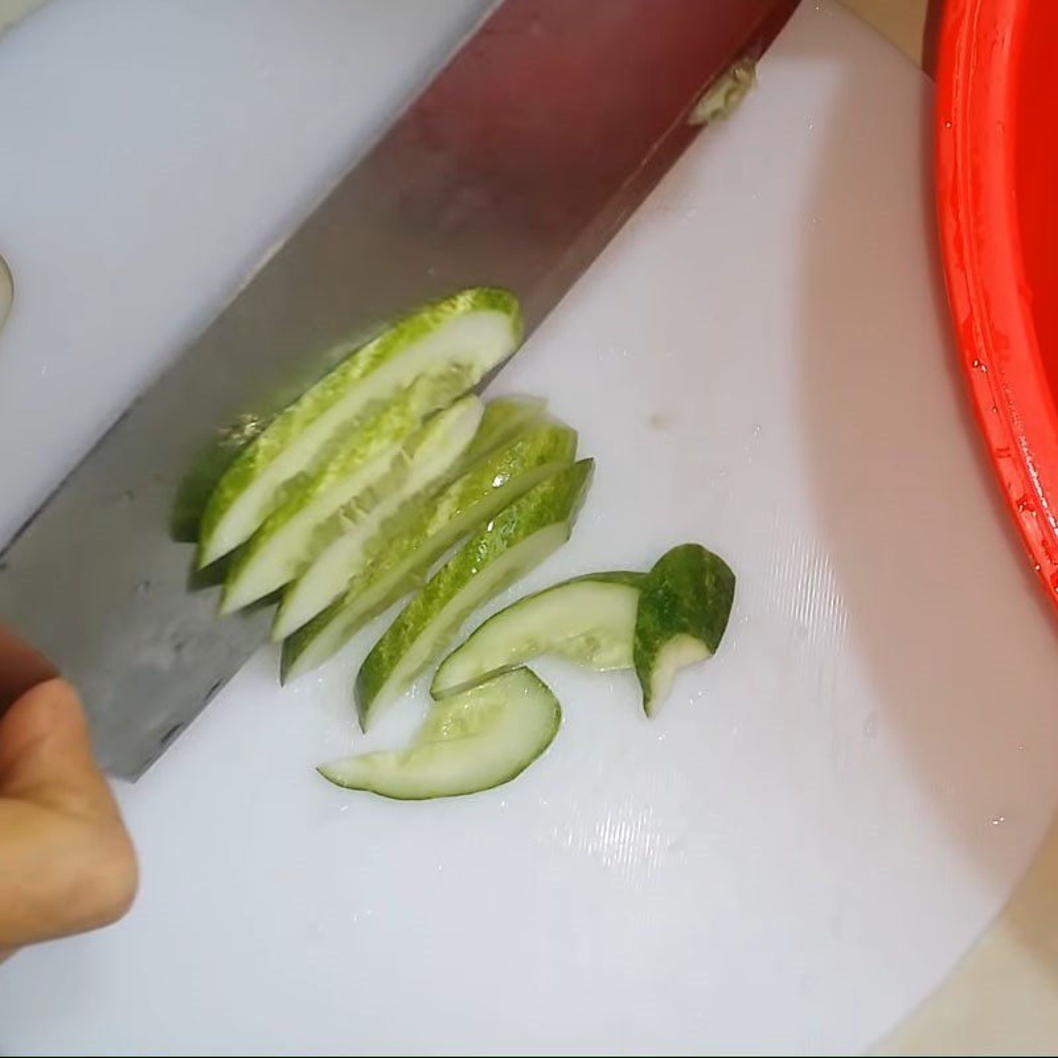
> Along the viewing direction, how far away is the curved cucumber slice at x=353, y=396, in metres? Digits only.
0.369
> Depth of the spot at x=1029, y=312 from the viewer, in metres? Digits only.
0.384
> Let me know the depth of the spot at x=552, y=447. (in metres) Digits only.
0.386
